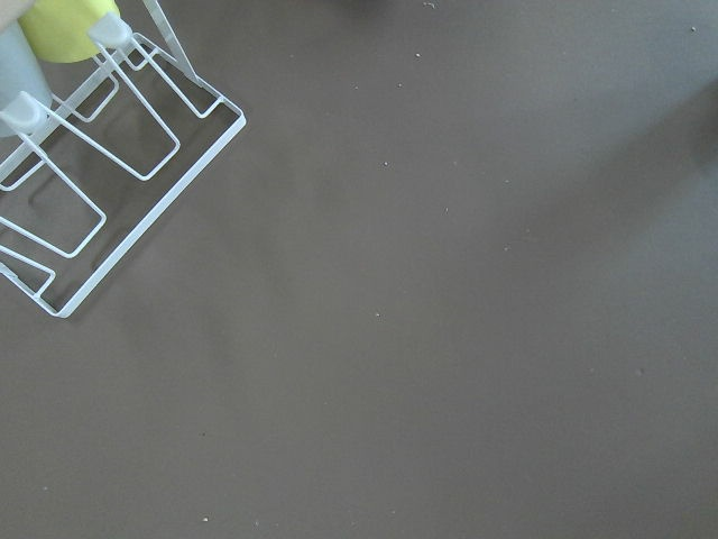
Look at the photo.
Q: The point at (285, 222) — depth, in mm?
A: The point at (285, 222) sits about 439 millimetres away.
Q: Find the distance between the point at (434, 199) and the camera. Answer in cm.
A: That's 44.5 centimetres.
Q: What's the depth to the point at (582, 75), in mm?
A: It's roughly 472 millimetres from the lens.
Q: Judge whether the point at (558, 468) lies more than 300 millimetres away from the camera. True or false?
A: True
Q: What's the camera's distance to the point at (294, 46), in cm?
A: About 47.5 centimetres.
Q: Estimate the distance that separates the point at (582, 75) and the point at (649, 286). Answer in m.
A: That's roughly 0.198 metres.
